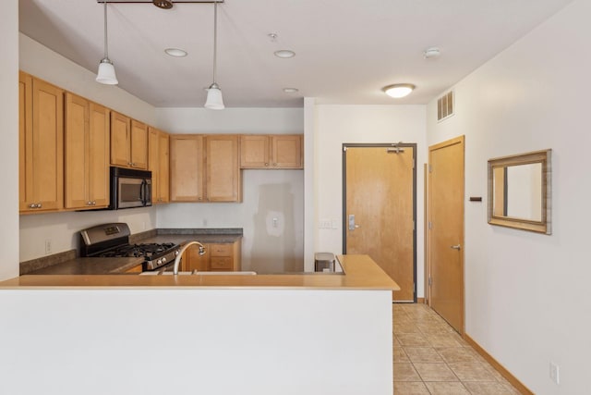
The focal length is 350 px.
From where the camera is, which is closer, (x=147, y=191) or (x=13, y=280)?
(x=13, y=280)

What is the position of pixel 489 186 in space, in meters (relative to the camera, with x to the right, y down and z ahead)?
(1.70, -0.10, 3.08)

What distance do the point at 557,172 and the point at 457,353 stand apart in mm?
1958

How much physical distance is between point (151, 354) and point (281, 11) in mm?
2176

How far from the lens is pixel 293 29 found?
253 cm

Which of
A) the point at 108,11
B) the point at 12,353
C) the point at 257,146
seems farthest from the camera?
the point at 257,146

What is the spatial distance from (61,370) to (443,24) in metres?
3.16

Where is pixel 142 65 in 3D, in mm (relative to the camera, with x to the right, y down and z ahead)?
(-1415, -1222, 3262)

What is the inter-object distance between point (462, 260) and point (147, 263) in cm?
313

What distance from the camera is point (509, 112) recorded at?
2.82 metres

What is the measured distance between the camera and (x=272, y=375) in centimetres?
187

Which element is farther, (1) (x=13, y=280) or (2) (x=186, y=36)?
(2) (x=186, y=36)

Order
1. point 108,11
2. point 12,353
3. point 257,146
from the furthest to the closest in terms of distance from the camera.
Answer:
point 257,146
point 108,11
point 12,353

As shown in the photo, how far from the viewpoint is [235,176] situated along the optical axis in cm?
465

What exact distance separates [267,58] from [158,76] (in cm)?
124

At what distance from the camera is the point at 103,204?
10.5ft

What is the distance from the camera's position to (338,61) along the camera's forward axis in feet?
10.3

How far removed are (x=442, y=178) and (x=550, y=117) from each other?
1.89 metres

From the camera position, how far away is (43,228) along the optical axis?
2881 millimetres

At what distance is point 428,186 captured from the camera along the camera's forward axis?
4.61 meters

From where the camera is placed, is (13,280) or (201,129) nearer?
(13,280)

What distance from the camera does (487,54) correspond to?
117 inches

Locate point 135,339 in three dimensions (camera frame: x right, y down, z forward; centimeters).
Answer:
(-84, 75, 186)
